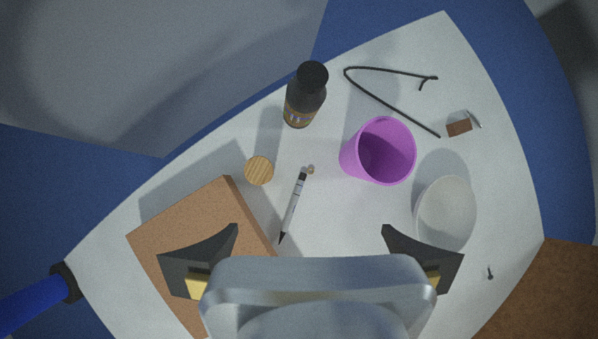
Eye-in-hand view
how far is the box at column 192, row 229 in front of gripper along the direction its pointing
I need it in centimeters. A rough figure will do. 9 centimeters.
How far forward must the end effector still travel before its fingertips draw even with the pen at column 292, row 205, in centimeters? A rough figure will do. 15 centimeters.
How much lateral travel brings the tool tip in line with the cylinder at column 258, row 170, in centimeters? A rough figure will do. 5 centimeters to the left.
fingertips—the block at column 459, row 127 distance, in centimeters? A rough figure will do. 36 centimeters.
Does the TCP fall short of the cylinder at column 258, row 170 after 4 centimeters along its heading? Yes.
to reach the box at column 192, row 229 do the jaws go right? No.
